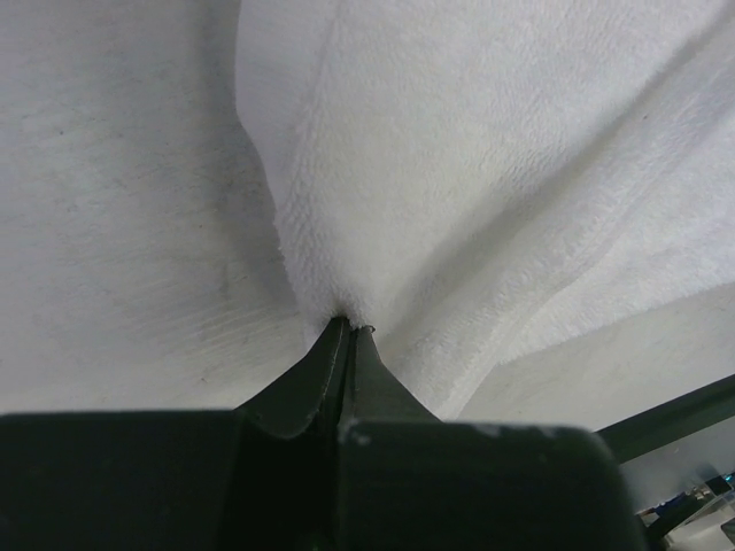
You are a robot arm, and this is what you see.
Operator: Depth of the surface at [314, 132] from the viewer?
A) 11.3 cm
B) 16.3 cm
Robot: A
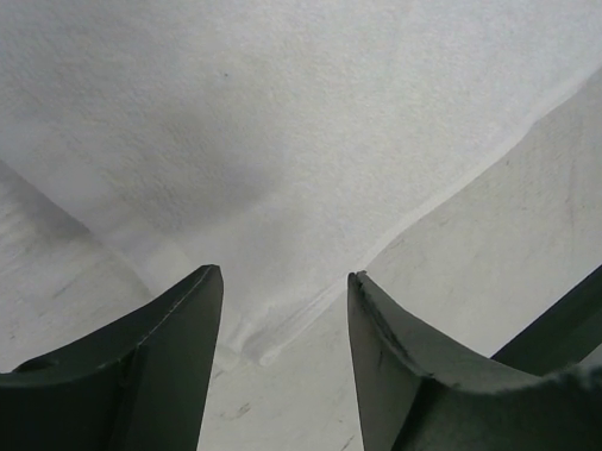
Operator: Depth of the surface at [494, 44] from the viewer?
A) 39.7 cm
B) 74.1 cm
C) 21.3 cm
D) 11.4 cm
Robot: C
